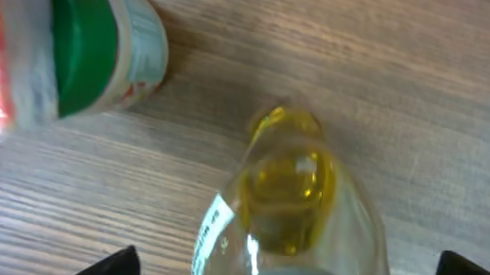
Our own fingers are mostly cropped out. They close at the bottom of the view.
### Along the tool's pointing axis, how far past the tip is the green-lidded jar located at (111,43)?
Moving straight along its axis, the tool tip reaches the level of the green-lidded jar located at (111,43) after 5.2 centimeters.

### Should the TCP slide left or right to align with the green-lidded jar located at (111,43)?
To center on the green-lidded jar located at (111,43), the arm must translate left.

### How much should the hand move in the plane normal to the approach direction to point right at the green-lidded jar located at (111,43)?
To line the gripper up with the green-lidded jar located at (111,43) in its own frame, it should move 6.5 centimeters to the left and 5.7 centimeters up.

